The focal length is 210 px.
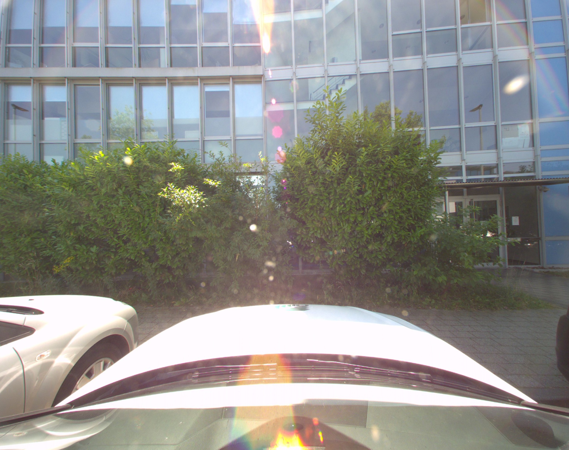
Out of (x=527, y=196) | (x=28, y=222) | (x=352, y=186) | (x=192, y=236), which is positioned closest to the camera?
(x=352, y=186)

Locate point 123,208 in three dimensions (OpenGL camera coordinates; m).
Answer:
(-3.00, 0.28, -3.87)

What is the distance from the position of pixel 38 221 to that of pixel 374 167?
6.97 metres

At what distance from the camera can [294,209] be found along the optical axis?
14.0 feet

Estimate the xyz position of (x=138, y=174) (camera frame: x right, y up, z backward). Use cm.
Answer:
(-281, 91, -399)

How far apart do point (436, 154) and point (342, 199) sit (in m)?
2.09

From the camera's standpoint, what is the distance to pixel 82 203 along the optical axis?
3.84m

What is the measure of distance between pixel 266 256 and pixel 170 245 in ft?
6.00

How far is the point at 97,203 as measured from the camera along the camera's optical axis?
3907 millimetres

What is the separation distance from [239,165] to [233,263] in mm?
2064

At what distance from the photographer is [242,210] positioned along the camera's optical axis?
427cm

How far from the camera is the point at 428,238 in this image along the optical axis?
4.45m

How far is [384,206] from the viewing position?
3775 millimetres

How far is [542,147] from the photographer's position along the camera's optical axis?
7.52m

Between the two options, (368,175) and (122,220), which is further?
(122,220)

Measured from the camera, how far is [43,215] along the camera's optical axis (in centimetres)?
460

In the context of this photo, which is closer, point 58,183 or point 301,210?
point 301,210

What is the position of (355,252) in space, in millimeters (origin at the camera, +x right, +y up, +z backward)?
(1304, -540, -4124)

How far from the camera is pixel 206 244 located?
14.6ft

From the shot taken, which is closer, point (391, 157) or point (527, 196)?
point (391, 157)

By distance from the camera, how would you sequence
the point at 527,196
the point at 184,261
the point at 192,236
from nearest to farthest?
the point at 192,236 < the point at 184,261 < the point at 527,196

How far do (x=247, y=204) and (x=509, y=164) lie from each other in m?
10.0

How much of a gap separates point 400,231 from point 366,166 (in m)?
1.46
